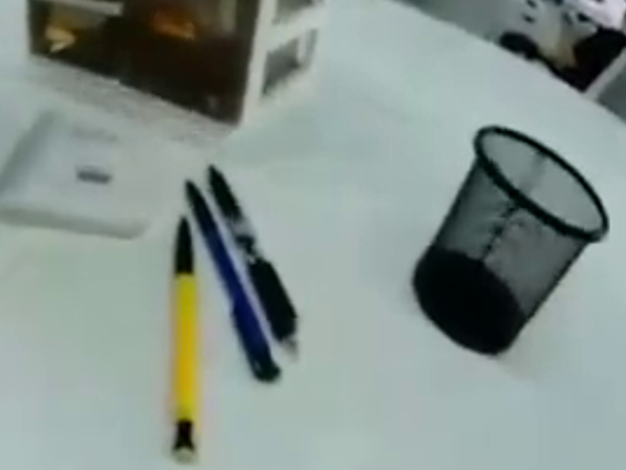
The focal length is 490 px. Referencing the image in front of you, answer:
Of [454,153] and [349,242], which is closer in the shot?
[349,242]

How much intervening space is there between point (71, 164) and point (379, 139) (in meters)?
0.262

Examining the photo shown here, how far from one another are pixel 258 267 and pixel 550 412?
0.644ft

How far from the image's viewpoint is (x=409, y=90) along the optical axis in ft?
1.819

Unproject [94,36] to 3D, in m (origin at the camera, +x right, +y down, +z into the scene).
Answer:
(-0.166, -0.166, 0.352)

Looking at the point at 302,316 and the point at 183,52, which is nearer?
the point at 302,316

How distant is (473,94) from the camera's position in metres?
0.622

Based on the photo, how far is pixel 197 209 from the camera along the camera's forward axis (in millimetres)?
284

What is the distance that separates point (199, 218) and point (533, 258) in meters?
0.185

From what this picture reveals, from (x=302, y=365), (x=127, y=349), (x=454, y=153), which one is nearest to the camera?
(x=127, y=349)

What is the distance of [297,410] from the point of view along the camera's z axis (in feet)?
0.699

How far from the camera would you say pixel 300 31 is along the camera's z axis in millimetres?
400

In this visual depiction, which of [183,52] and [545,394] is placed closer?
[545,394]

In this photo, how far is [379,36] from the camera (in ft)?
2.320

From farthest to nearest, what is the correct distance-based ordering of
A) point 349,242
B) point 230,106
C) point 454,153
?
point 454,153 > point 230,106 > point 349,242

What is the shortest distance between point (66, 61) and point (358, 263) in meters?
0.300

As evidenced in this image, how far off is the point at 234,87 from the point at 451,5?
134.6 centimetres

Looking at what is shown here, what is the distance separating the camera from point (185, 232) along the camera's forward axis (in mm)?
265

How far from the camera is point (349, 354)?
24.6 centimetres

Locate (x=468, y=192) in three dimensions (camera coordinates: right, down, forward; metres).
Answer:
(0.084, -0.022, 0.256)

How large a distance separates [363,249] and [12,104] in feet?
0.946

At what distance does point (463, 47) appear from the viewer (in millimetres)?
824

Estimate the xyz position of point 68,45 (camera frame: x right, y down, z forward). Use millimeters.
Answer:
(-197, -168, 366)
